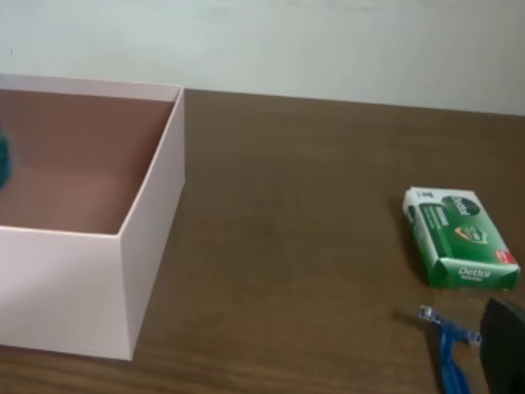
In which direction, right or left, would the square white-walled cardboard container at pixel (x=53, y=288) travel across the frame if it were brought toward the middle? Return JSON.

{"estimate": "right"}

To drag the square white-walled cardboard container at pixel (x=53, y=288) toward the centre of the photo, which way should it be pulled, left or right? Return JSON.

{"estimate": "right"}

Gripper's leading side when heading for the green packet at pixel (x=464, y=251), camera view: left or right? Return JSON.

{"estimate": "right"}

